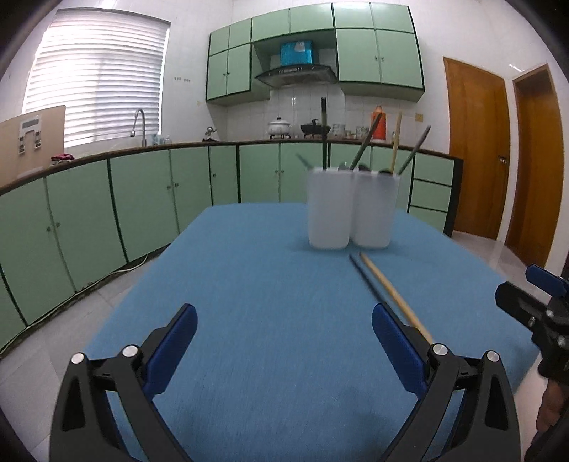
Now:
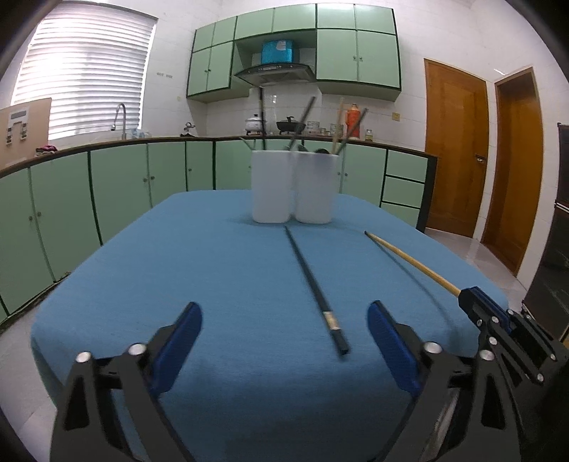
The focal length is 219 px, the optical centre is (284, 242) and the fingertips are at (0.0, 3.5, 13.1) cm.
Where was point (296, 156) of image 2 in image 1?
[358, 178]
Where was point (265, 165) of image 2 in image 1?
[327, 188]
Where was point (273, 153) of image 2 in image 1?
[334, 174]
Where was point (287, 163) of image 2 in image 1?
[349, 185]
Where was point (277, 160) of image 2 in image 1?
[339, 182]
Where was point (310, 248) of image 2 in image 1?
[383, 282]
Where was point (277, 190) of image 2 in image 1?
[340, 214]
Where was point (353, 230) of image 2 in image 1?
[417, 257]
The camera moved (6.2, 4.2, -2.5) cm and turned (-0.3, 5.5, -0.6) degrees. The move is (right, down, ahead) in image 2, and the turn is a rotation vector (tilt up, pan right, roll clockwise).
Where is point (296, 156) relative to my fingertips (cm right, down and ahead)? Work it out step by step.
Match in image 1: (358, 178)
Lens distortion: too large to triangulate
Depth by eye ≈ 33.3 cm
Right of the camera ≈ 1.9 cm
Down from the camera ≈ -13.8 cm
From the fingertips = (right, down, depth) - fingertips = (1.9, -13.8, 33.3) - (0.0, 3.5, 13.1) = (1.9, -17.3, 20.2) cm
Is that point where the fingertips would close? no
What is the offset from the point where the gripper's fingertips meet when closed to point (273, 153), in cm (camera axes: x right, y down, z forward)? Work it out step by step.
Match in image 1: (334, 174)
Lens distortion: too large to triangulate
Depth by eye ≈ 32.0 cm
Right of the camera ≈ -1.8 cm
Down from the camera ≈ -13.9 cm
From the fingertips = (right, down, depth) - fingertips = (-1.8, -13.9, 32.0) - (0.0, 3.5, 13.1) = (-1.8, -17.4, 18.9) cm
Is that point where the fingertips would close? no
